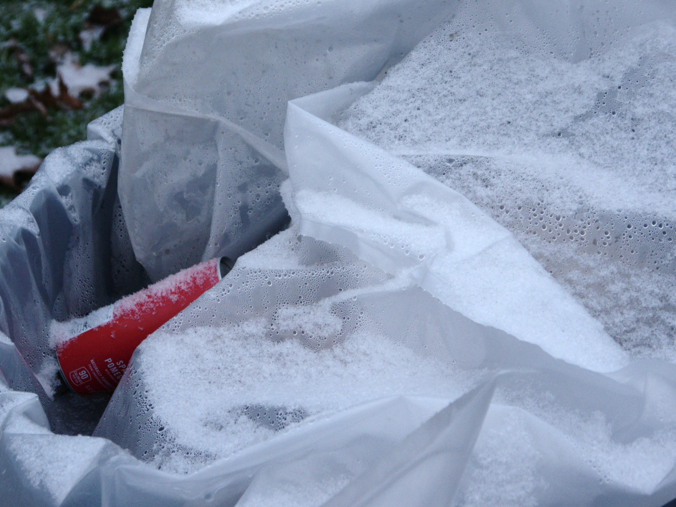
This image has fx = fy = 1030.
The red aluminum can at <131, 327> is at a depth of 73cm.
